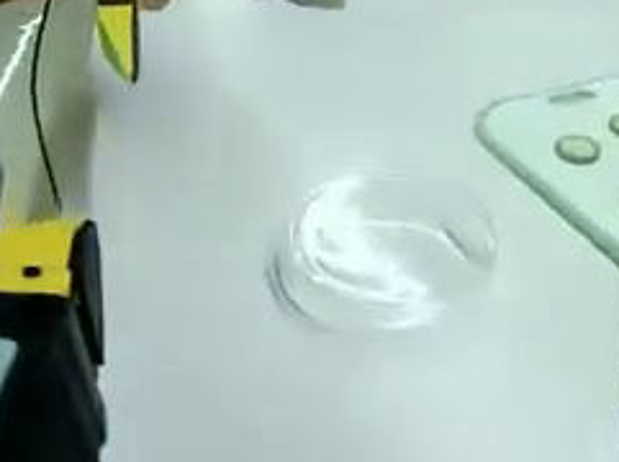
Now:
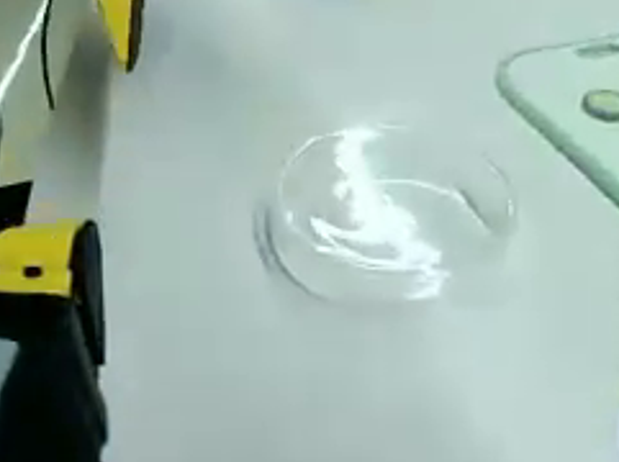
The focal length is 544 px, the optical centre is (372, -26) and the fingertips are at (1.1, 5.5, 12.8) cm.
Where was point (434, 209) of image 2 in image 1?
[422, 248]
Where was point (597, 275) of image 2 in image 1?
[570, 305]
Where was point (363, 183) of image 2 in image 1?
[358, 226]
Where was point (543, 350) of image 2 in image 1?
[524, 369]
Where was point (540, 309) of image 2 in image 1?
[520, 333]
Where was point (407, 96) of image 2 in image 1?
[389, 142]
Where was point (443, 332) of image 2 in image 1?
[432, 359]
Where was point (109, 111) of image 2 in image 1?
[96, 151]
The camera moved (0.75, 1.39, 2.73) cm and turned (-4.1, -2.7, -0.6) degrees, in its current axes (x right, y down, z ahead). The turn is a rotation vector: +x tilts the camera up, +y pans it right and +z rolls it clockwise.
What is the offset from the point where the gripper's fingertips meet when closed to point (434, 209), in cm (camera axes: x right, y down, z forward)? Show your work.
Match in image 1: (422, 248)
Lens distortion: too large to triangulate
Estimated depth ≈ 22.9 cm
Right of the camera ≈ 2.8 cm
Down from the camera ≈ 10.7 cm
Offset = (right, down, depth) − fingertips = (2.8, 10.7, 22.9) − (1.1, 5.5, 12.8) = (1.7, 5.2, 10.1) cm
Between the fingers? no
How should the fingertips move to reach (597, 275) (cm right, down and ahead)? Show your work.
Match in image 1: (570, 305)
Lens distortion: too large to triangulate
Estimated depth ≈ 18.6 cm
Right of the camera ≈ 9.3 cm
Down from the camera ≈ 12.5 cm
Offset = (right, down, depth) − fingertips = (9.3, 12.5, 18.6) − (1.1, 5.5, 12.8) = (8.2, 7.0, 5.8) cm
Between the fingers? no
